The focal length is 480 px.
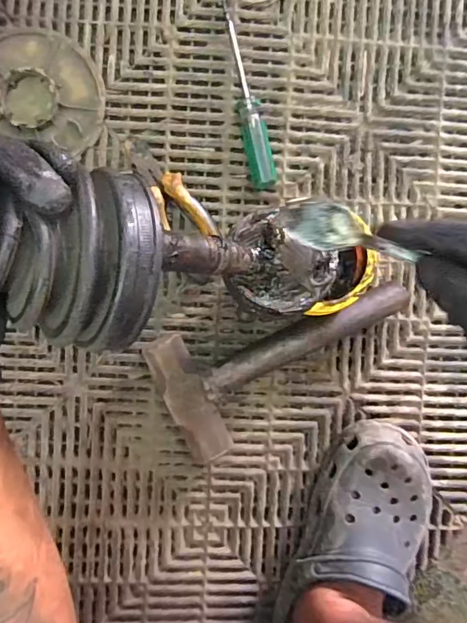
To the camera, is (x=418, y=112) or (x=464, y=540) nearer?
(x=418, y=112)

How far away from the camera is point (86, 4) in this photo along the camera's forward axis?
0.449 metres

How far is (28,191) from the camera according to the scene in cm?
17.5

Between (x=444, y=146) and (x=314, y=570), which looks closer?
(x=314, y=570)

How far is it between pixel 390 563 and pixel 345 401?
15.2 cm

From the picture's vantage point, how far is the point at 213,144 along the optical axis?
18.85 inches

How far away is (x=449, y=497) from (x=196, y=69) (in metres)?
0.522

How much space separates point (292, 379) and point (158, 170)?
255mm

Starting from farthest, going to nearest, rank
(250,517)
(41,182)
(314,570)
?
(250,517) → (314,570) → (41,182)

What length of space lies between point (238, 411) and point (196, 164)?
25.8 centimetres

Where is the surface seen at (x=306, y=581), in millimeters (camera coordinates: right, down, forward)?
(66, 251, 471)

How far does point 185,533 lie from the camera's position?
0.509 m

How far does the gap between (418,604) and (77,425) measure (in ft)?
1.332

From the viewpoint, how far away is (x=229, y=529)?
51.6 cm

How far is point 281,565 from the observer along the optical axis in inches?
20.64

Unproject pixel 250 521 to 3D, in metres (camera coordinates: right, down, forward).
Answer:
(0.016, 0.218, 0.516)

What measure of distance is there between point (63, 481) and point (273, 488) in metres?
0.218

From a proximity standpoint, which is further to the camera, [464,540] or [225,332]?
[464,540]

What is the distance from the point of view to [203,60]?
469mm

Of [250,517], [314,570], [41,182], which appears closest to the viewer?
[41,182]

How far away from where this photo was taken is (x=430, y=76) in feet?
1.648

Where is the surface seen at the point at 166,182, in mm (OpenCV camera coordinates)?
(-66, -126, 456)

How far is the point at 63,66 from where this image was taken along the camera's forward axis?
448 millimetres
